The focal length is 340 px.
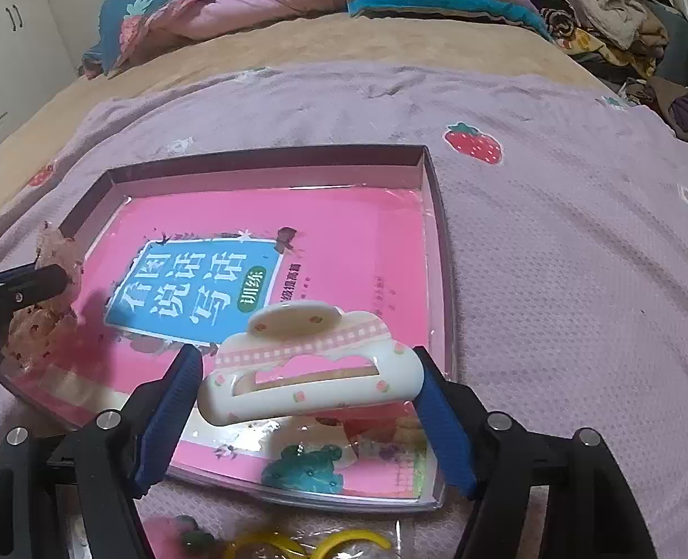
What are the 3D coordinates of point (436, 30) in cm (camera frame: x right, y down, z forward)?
(24.3, -58.7, 64.2)

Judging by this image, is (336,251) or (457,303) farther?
(336,251)

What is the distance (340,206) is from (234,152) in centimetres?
9.8

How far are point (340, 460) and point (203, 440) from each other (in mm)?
70

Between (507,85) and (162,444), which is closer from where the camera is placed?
(162,444)

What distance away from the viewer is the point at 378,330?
0.107 m

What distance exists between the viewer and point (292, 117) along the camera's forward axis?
1.132 ft

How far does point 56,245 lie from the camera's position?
160mm

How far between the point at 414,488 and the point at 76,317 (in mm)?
224

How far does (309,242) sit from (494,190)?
150mm

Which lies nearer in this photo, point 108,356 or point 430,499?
point 430,499

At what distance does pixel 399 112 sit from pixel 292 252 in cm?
21.8

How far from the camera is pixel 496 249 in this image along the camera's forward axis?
0.209 m

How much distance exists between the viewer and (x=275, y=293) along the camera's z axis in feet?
0.667

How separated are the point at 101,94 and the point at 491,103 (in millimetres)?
1004

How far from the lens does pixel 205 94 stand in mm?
423

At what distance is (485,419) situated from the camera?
2.94 inches

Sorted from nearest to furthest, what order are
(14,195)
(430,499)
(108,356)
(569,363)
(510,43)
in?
(430,499) < (569,363) < (108,356) < (14,195) < (510,43)

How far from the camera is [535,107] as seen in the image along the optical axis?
34.0cm

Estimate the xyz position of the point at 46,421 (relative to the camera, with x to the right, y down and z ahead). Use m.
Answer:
(-0.196, 0.101, 0.150)

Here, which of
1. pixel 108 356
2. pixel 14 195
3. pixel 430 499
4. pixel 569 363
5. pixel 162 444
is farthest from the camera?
pixel 14 195

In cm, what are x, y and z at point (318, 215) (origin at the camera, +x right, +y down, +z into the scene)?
(-1.8, -4.7, 24.7)

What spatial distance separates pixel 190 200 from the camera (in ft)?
0.904
